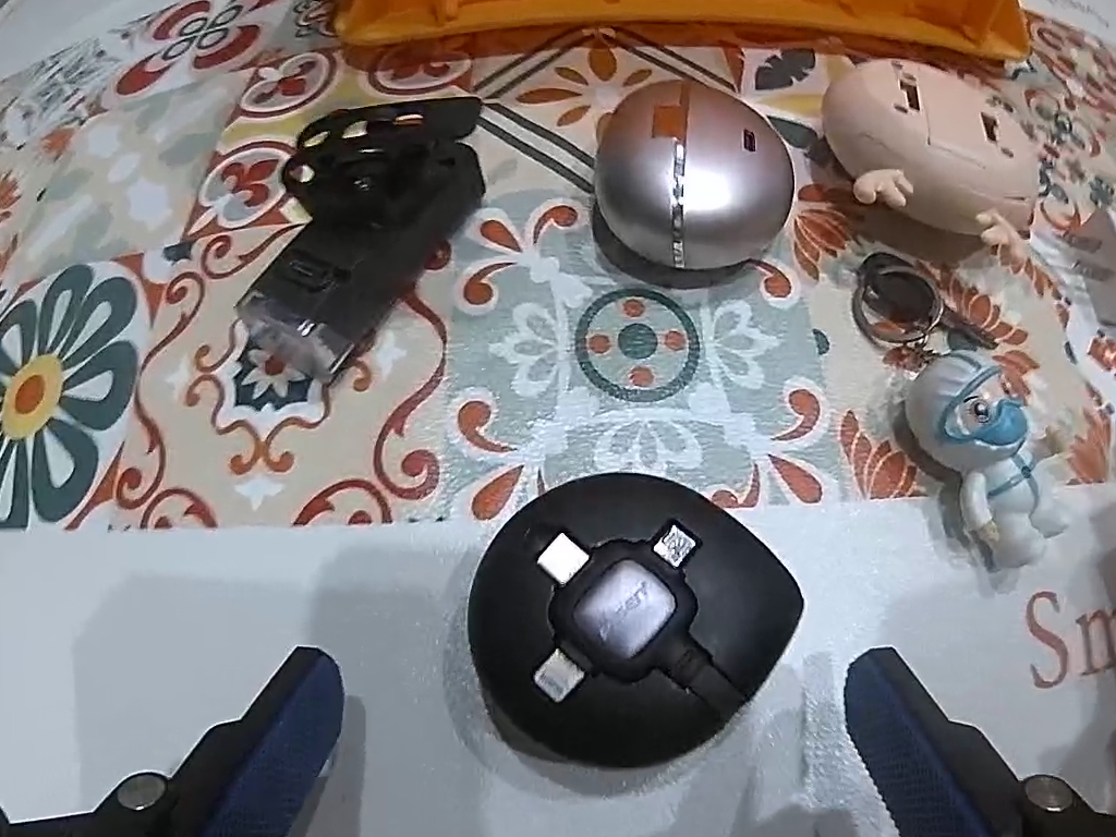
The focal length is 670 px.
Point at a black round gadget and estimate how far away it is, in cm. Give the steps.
Position in the image: (627, 614)
Edges: (513, 517), (730, 718)
Size in pixels = √((730 - 513)² + (718 - 517)²) = 296 px
Actual size ≈ 5.2 cm
Depth = focal length · actual size / size in pixels = 670 · 5.2 / 296 = 11.8 cm
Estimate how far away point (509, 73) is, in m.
0.202
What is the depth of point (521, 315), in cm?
16.3
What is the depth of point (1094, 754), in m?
0.123
